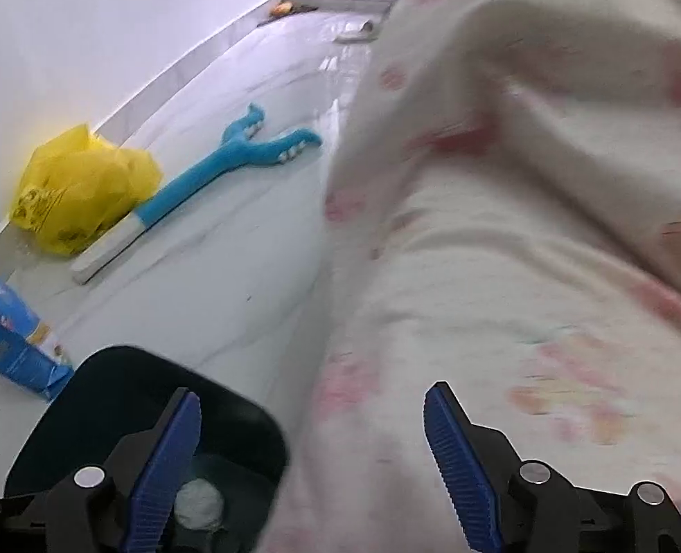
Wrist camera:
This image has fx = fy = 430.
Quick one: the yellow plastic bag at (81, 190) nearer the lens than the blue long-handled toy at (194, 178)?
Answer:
Yes.
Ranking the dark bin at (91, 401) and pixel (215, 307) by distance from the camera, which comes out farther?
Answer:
Pixel (215, 307).
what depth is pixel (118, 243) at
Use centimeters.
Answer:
~78.9 centimeters.
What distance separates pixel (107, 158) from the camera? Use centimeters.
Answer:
~77.6 centimeters.
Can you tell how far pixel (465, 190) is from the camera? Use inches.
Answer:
~9.2 inches.
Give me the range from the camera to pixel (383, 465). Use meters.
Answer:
~0.142 meters.
